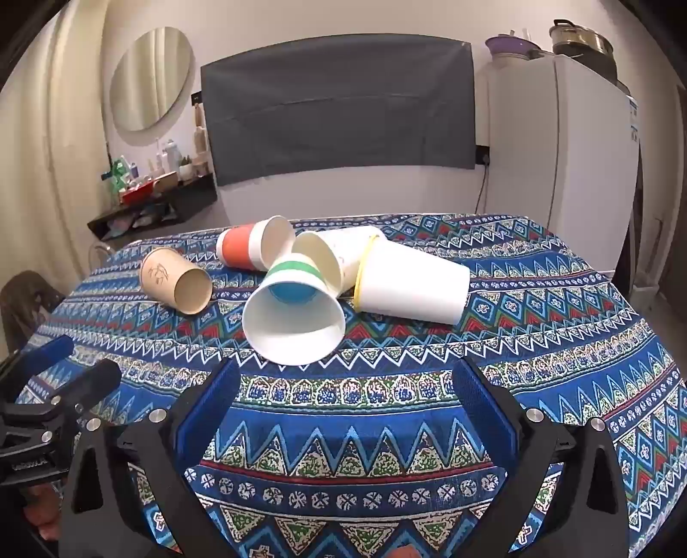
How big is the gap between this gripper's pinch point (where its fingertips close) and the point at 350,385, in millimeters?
66

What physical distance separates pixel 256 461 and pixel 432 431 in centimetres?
11.4

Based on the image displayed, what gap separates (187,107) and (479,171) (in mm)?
1346

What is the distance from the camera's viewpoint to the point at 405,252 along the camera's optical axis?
21.6cm

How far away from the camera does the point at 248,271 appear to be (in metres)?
0.341

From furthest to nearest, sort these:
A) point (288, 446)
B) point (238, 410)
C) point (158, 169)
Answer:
point (158, 169) → point (238, 410) → point (288, 446)

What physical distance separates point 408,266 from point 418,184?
952mm

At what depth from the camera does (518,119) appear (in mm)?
644

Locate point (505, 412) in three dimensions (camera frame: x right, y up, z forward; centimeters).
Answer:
(5.0, -3.8, 6.2)

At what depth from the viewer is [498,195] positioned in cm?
91.0

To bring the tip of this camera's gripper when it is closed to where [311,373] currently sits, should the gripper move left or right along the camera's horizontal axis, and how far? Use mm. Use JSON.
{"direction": "left", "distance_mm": 25}

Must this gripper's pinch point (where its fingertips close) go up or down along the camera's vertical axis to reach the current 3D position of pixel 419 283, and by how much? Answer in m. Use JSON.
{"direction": "up", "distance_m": 0.038}

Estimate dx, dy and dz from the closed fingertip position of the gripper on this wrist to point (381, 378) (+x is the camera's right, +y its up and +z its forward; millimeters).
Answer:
(28, -32, 57)

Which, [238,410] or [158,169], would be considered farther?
[158,169]

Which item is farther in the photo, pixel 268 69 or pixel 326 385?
pixel 268 69

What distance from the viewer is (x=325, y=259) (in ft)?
0.798

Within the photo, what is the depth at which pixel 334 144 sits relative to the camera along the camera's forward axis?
0.946 m

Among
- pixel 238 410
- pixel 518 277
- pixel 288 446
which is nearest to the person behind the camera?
pixel 288 446

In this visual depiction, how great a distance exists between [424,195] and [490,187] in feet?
1.015

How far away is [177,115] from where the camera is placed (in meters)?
0.852

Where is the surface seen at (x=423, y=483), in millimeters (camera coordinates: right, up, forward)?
(47, -114, 116)

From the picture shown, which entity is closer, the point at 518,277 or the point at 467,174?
the point at 518,277

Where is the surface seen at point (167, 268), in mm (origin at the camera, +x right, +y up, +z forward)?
(-187, 20, 238)

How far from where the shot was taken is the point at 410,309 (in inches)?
8.36

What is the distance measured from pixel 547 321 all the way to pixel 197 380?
0.339 meters

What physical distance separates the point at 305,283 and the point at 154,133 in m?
1.347

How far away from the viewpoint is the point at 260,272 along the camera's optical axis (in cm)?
33.3
